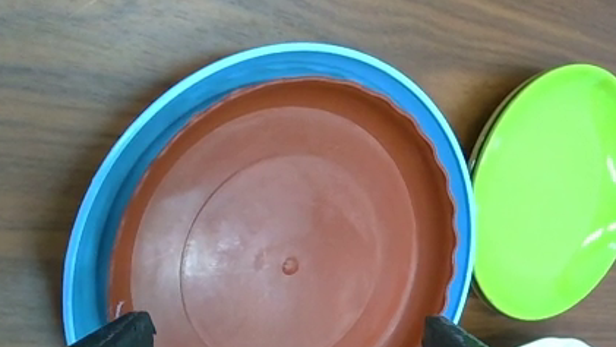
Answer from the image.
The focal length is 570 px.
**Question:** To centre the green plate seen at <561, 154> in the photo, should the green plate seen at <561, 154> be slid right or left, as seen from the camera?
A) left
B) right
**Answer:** A) left

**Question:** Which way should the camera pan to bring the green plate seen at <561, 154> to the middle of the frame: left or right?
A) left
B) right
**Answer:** B) right

